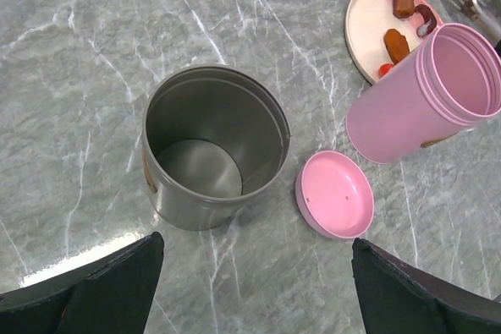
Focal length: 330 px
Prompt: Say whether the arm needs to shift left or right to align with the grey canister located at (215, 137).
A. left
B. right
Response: A

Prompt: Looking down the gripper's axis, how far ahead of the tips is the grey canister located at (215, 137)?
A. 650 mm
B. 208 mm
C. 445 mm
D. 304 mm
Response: B

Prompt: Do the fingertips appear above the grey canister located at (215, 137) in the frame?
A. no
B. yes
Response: A

